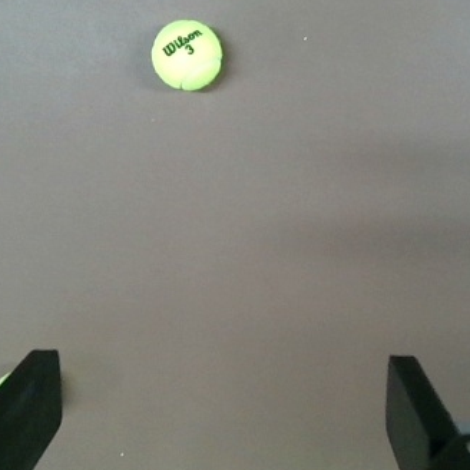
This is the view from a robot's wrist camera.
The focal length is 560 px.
Tell me the width of the tennis ball at pixel (186, 52) in the real world. Measure in millimetres. 66mm
Depth to the tennis ball at pixel (186, 52), please. Measure in millimetres. 526mm
